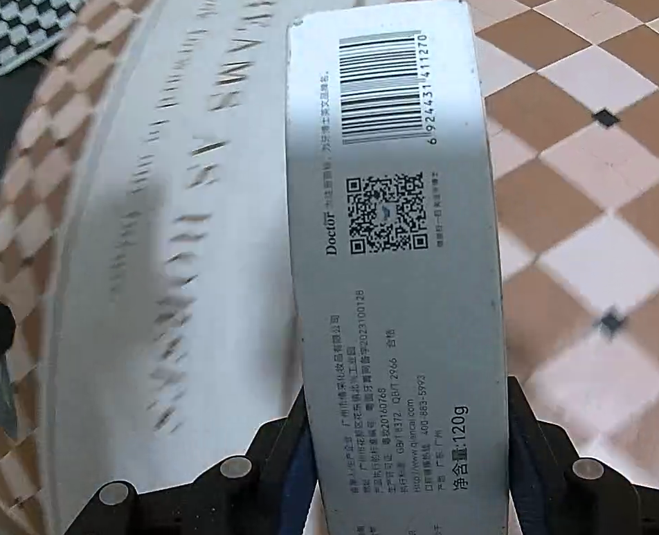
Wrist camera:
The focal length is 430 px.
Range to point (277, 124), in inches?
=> Its depth is about 10.2 inches.
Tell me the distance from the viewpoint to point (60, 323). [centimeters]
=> Roughly 29.8 centimeters.
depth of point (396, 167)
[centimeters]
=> 8.9 centimeters, roughly.
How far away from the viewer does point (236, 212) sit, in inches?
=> The camera is 10.1 inches from point (236, 212).
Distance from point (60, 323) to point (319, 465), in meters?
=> Best guess: 0.299 meters.
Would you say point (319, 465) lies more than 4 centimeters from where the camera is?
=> Yep.
